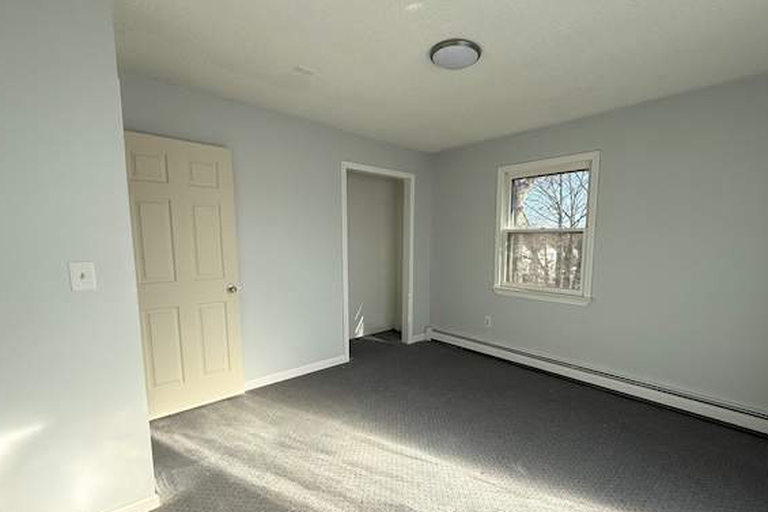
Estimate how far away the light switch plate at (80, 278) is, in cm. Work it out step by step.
Edge pixels: (82, 261), (82, 291)
True span ≈ 12.5 cm
Apparent span = 291 - 261 = 30 px
Focal length ≈ 360 px
Distance = focal length · true span / apparent span = 360 · 12.5 / 30 = 150.0 cm
